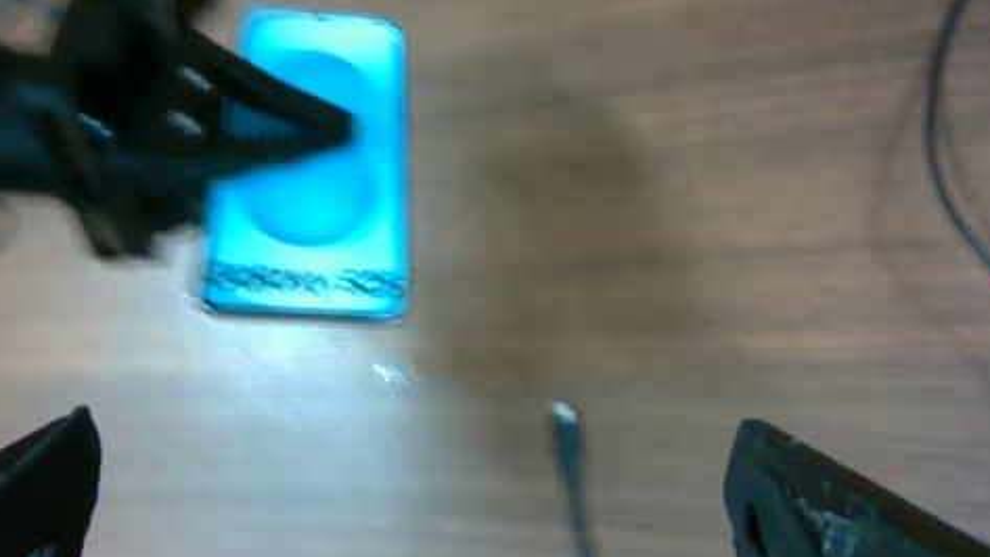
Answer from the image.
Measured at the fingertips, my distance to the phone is 15.7 cm.
